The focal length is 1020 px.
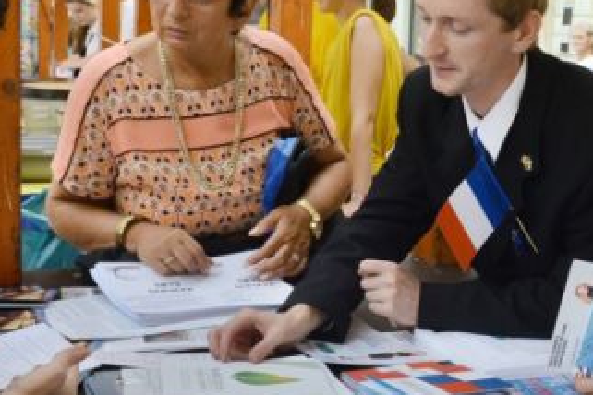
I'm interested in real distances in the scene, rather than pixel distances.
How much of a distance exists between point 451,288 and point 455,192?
0.27 m

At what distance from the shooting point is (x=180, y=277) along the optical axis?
2.28m

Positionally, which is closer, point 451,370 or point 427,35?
point 451,370

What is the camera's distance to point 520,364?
5.96 feet

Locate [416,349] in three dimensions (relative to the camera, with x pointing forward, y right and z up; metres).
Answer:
(1.97, 0.24, -0.30)

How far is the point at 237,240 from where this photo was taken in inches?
102

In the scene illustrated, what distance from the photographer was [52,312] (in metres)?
2.11

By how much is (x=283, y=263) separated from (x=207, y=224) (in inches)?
11.5

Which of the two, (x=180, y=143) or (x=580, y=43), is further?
(x=580, y=43)

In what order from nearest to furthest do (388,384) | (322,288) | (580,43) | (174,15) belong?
(388,384) < (322,288) < (174,15) < (580,43)

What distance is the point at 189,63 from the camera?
2621 mm

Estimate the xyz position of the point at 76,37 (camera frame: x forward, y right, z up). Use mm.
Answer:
(11482, -2411, 1746)

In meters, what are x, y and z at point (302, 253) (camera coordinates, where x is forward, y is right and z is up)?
(2.46, 0.01, -0.14)

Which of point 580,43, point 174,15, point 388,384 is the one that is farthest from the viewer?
point 580,43

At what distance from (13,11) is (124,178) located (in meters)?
0.46

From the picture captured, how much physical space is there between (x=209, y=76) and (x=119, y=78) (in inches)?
9.1

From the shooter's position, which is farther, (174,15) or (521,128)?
(174,15)

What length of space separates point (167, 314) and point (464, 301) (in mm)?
598

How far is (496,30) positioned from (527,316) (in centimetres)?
59

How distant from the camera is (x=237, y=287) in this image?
222cm

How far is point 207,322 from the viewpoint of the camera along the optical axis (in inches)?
81.2

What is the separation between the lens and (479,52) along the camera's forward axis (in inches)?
83.0

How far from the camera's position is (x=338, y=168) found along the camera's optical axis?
279 cm
